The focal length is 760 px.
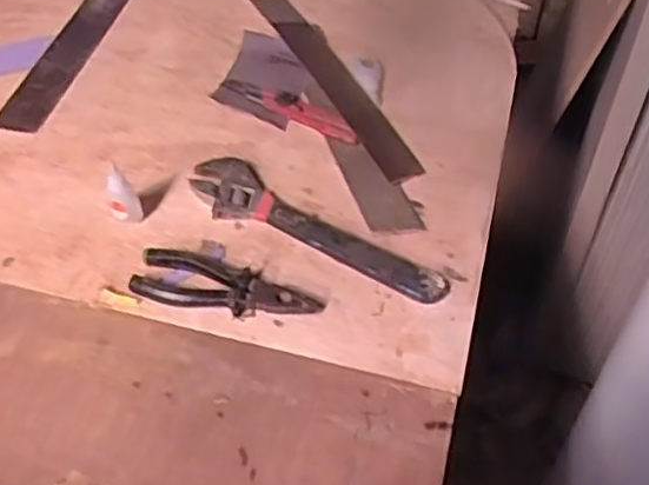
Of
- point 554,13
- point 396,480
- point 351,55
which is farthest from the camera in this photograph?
point 554,13

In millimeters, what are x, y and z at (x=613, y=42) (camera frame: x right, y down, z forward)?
(450, -312, 1160)

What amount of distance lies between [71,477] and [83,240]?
0.815 feet

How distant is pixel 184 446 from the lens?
0.645 metres

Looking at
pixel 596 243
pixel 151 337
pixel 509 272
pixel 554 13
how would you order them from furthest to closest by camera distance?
pixel 554 13, pixel 509 272, pixel 596 243, pixel 151 337

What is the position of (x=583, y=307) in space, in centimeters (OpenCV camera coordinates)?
(50.9, 12.9, 147.8)

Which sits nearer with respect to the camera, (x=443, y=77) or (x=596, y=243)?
(x=443, y=77)

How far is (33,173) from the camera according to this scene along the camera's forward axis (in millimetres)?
827

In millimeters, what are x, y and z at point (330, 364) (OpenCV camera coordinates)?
(6, 111, 698)

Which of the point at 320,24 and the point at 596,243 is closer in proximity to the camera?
the point at 320,24

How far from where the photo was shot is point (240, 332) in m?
0.715

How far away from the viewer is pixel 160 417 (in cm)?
66.0

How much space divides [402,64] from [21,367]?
54.5cm

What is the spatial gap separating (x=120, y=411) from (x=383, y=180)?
14.05 inches

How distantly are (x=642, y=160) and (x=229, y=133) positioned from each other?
636 mm

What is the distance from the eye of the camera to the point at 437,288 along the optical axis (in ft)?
2.412

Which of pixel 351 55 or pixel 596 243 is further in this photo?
pixel 596 243

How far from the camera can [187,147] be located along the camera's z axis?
0.862 meters

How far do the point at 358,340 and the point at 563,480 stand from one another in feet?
3.328

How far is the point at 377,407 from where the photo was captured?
669 mm

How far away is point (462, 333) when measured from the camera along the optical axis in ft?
2.376

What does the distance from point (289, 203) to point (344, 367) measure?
8.11 inches

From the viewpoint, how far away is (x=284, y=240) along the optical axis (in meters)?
0.780
